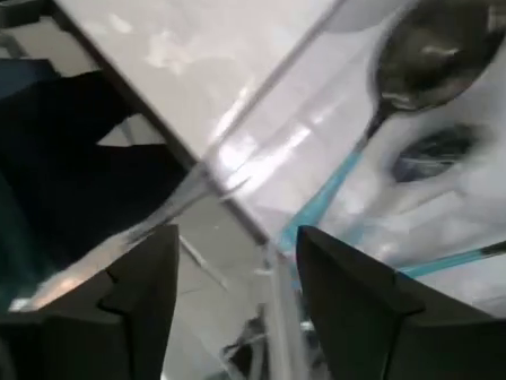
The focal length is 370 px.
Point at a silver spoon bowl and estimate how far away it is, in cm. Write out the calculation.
Pixel: (445, 35)
Opposite edges: (413, 8), (480, 75)
Apparent span = √((480 - 413)² + (75 - 8)²) = 95 px
True span ≈ 4.1 cm
Depth = focal length · true span / apparent span = 370 · 4.1 / 95 = 16.0 cm
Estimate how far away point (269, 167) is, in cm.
26.0
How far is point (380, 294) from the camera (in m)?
0.065
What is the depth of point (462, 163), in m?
0.177
